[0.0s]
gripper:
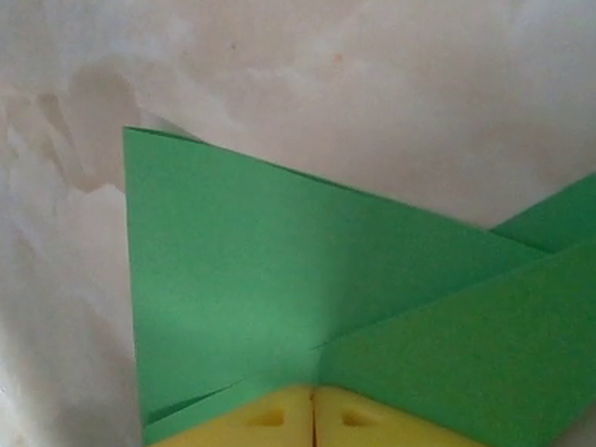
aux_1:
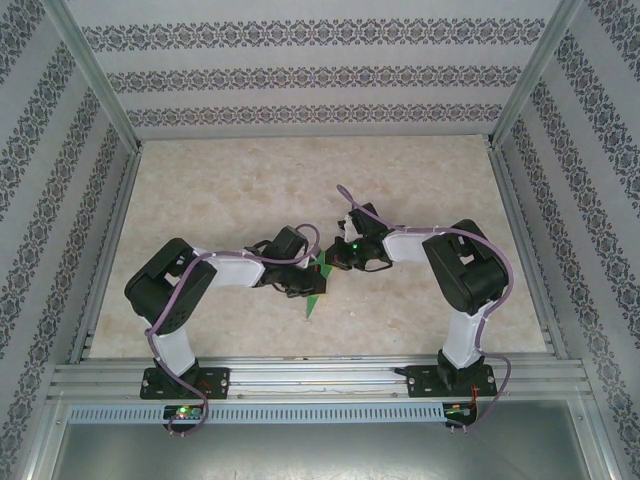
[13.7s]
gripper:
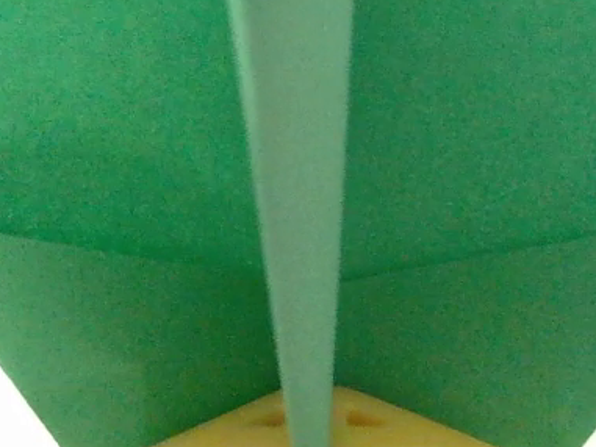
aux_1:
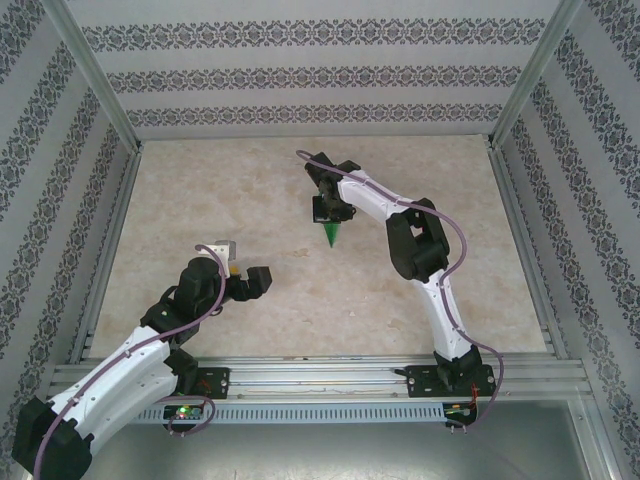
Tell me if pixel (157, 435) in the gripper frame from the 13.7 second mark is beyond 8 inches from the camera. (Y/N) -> N.
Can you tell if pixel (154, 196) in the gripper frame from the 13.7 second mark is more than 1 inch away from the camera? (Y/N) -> Y.
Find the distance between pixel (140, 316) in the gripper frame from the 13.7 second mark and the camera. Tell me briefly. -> 2.6 inches or so.
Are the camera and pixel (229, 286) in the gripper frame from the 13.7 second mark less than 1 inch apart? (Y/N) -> N.
